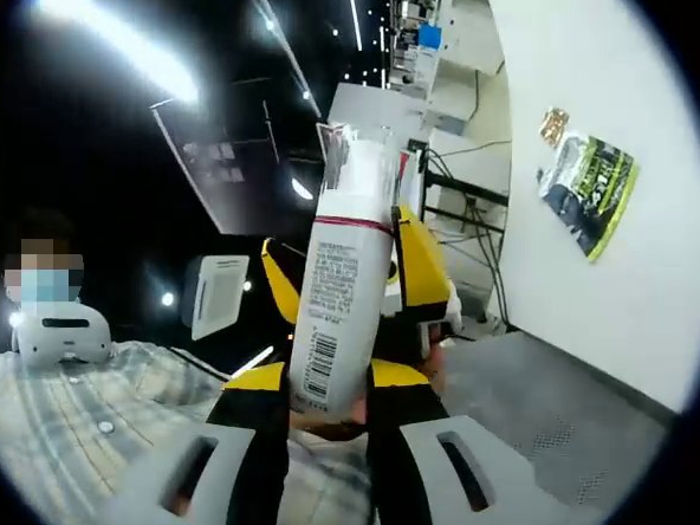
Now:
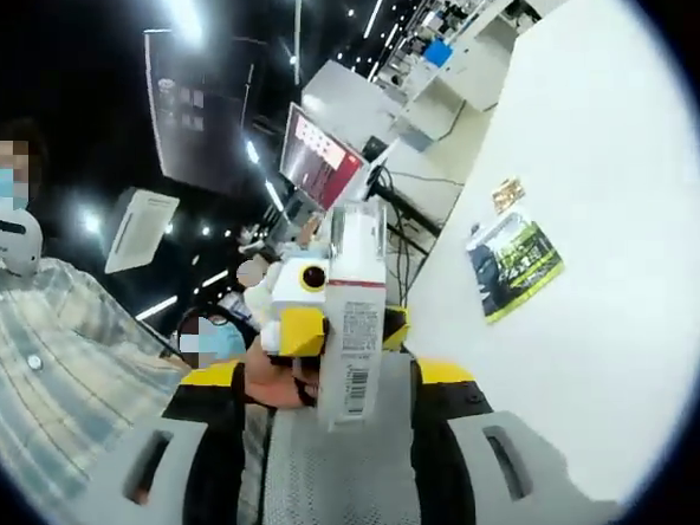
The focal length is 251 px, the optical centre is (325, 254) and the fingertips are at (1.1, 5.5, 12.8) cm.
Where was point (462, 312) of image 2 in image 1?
[561, 263]
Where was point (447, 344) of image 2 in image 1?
[556, 305]
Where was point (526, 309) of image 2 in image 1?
[623, 229]
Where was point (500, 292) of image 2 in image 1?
[591, 224]
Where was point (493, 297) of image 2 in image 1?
[586, 232]
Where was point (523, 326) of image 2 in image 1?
[630, 249]
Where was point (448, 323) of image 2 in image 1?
[551, 282]
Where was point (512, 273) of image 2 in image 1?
[595, 198]
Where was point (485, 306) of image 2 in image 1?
[582, 246]
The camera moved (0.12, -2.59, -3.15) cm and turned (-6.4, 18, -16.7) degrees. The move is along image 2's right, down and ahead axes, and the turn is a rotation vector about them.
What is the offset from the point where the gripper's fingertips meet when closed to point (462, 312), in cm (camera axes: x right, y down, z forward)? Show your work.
Match in image 1: (561, 263)
Lens distortion: too large to triangulate
Depth ≈ 30.0 cm
Right of the camera ≈ 18.7 cm
Down from the camera ≈ 7.9 cm
Offset = (right, down, depth) - fingertips = (18.7, 7.9, 30.0) - (1.1, 5.5, 12.8) = (17.6, 2.4, 17.2) cm
Between the fingers? no
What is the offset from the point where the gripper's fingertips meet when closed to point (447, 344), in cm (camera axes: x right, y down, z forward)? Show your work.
Match in image 1: (556, 305)
Lens distortion: too large to triangulate
Depth ≈ 29.2 cm
Right of the camera ≈ 16.3 cm
Down from the camera ≈ 12.0 cm
Offset = (right, down, depth) - fingertips = (16.3, 12.0, 29.2) - (1.1, 5.5, 12.8) = (15.2, 6.5, 16.4) cm
Between the fingers? no
